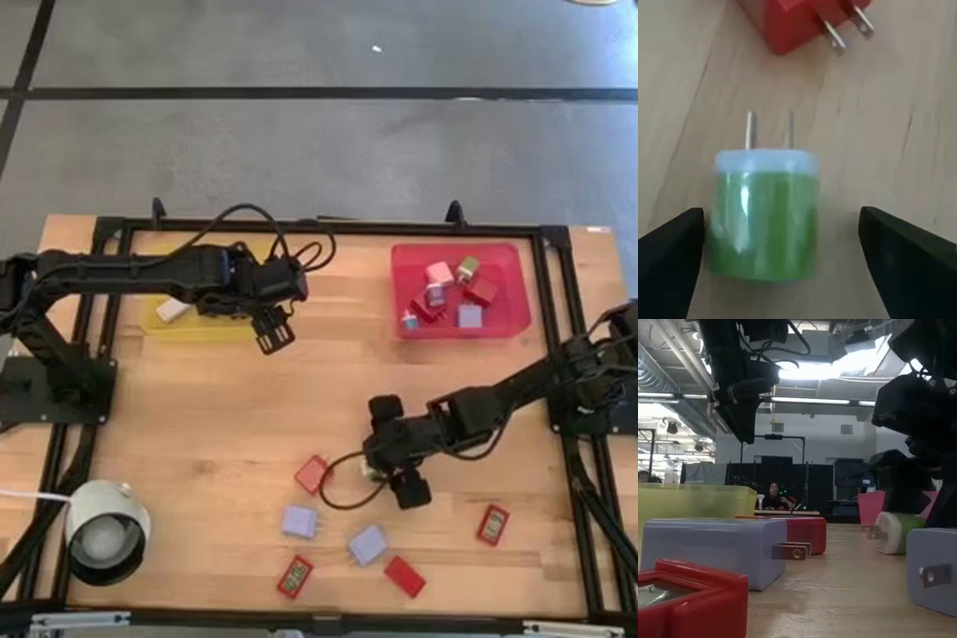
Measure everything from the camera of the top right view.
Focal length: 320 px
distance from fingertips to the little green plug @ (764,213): 0.023 meters
